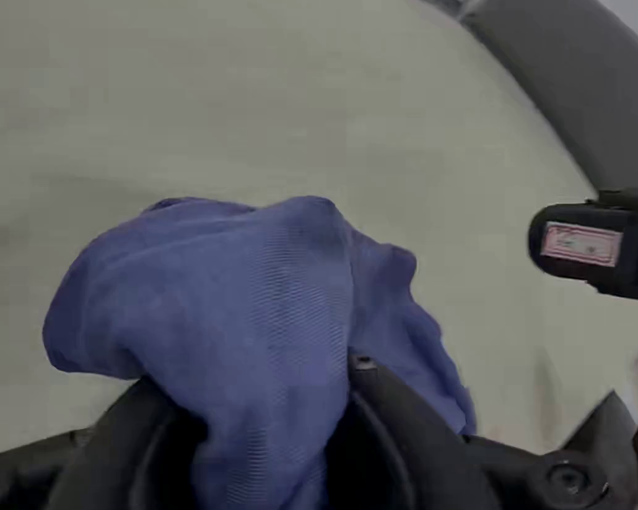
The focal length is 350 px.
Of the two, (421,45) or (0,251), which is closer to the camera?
(0,251)

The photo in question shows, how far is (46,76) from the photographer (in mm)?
205

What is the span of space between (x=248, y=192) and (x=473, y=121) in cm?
55.0

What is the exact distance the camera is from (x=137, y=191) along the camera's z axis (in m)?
0.216

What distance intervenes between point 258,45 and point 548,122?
1.173m

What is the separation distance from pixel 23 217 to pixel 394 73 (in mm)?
567

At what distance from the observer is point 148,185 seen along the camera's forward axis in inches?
8.74

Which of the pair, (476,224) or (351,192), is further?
(476,224)

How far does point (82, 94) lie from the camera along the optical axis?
21.9 cm

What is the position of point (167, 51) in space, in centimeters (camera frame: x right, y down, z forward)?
(-15.1, -20.3, 29.1)

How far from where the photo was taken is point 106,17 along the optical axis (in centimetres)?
26.7

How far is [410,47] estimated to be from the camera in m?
0.678

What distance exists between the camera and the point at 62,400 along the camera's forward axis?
0.142 metres

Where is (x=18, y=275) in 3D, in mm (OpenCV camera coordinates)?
(-167, 20, 151)

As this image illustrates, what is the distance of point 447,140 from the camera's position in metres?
0.504

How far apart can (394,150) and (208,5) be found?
0.315 meters

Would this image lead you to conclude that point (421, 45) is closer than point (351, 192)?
No

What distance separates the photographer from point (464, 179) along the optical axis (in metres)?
0.468

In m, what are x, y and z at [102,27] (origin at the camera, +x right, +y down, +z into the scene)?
(-0.218, -0.226, 0.258)

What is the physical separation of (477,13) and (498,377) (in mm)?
1596

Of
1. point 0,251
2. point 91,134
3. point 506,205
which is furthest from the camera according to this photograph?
point 506,205

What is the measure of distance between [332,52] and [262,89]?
0.661 feet

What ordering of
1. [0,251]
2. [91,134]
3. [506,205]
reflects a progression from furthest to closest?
[506,205] > [91,134] > [0,251]
